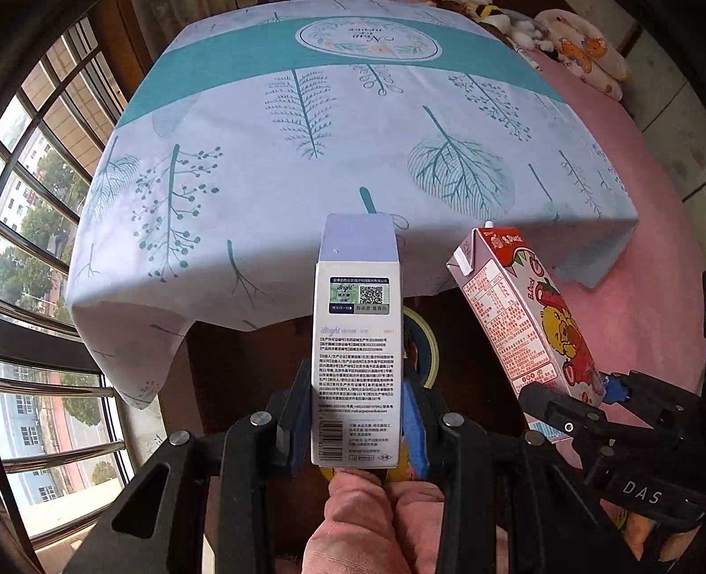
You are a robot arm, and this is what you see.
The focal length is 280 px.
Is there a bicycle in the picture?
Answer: No, there is no bicycle in the picture.
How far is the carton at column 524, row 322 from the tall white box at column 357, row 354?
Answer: 3.9 inches
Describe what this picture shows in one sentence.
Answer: Black grippers hold a white box with printed text and a red carton with a yellow cartoon character, in front of a table covered with a leaf-patterned cloth beside a barred window.
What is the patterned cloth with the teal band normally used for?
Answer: It is used to cover and protect a table.
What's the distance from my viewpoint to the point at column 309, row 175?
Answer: 6.8 inches
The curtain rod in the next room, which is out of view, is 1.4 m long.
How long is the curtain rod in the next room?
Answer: 1.4 m
